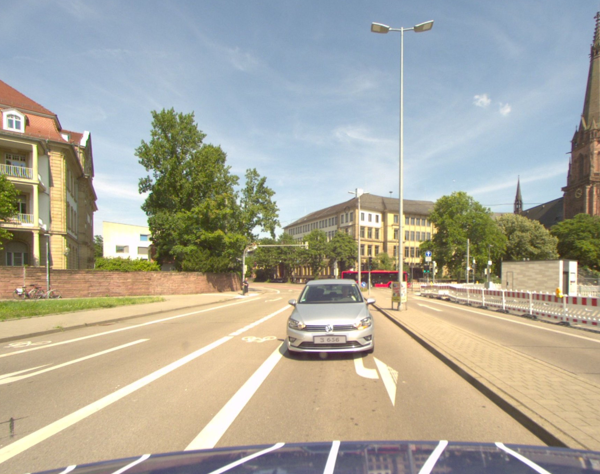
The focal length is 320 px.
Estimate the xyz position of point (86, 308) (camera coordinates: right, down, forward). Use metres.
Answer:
(-10.16, 3.56, 16.31)

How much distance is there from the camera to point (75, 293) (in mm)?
26155

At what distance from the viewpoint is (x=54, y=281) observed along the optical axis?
83.6 feet

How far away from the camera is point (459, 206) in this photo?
211 feet

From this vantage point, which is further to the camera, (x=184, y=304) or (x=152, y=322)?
(x=184, y=304)

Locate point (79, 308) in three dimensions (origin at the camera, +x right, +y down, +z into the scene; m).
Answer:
(-10.21, 3.48, 15.90)

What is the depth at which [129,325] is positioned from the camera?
13.1 m

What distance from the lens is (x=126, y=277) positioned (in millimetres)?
28685

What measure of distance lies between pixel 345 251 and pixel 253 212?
34.2 meters

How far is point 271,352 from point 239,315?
8475 millimetres

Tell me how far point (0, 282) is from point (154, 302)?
11085 mm

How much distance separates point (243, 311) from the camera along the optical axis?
17282 mm

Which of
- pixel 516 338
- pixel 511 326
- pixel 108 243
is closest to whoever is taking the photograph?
pixel 516 338

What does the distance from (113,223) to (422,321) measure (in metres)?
89.5

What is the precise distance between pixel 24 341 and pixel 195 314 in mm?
7512

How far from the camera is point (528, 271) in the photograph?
19.5m

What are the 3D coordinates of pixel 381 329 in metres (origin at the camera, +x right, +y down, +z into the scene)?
(2.69, 3.01, 9.75)

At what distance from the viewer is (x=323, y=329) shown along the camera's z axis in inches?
222

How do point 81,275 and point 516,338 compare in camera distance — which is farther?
point 81,275

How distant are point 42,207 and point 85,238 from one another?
12035mm

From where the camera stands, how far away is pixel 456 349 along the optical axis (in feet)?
20.3

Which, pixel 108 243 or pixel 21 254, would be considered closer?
pixel 21 254

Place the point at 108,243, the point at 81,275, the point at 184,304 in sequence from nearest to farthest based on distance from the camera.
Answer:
the point at 184,304 < the point at 81,275 < the point at 108,243
